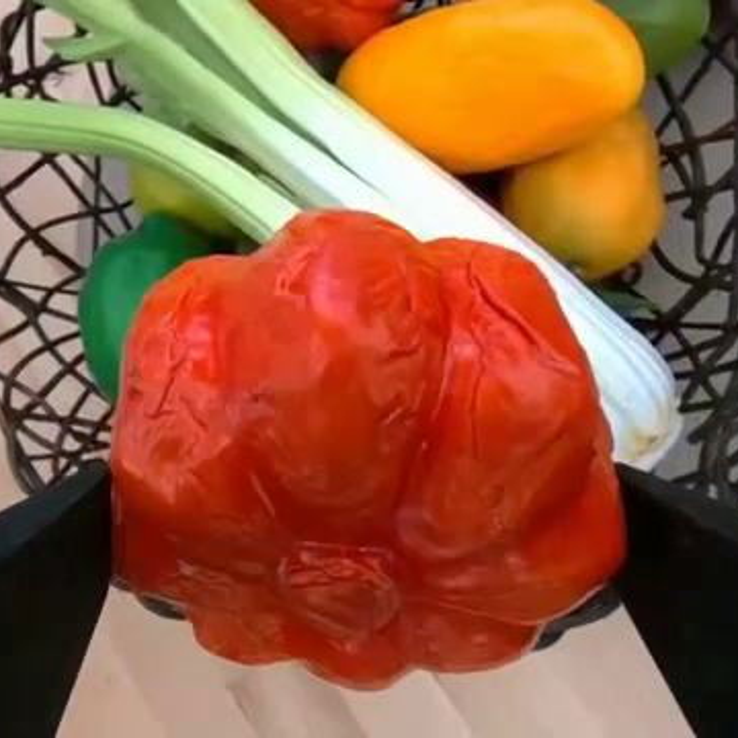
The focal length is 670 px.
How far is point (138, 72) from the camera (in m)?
0.24
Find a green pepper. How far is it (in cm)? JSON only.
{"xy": [140, 255], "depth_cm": 26.1}
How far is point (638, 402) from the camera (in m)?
0.19
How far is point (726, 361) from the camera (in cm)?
21.9
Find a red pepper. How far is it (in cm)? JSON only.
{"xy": [370, 511], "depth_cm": 8.3}
